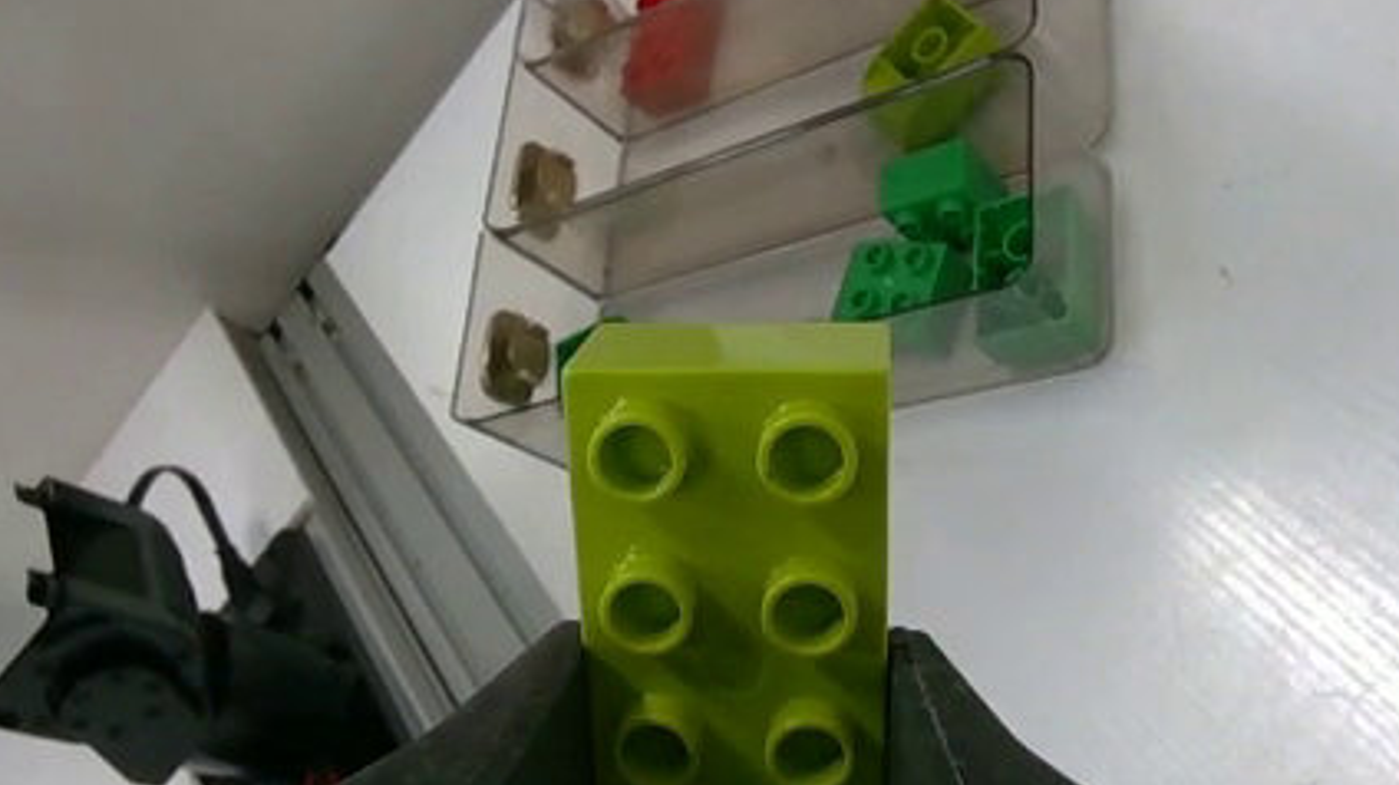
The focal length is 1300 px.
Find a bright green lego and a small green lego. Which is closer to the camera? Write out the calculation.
Bright green lego: at (730, 443), depth ≈ 12.3 cm
Small green lego: at (935, 189), depth ≈ 41.8 cm
Compare the depths: 12.3 < 41.8
Answer: bright green lego
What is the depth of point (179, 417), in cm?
71.6
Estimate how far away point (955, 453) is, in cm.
41.9
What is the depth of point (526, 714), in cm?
11.4
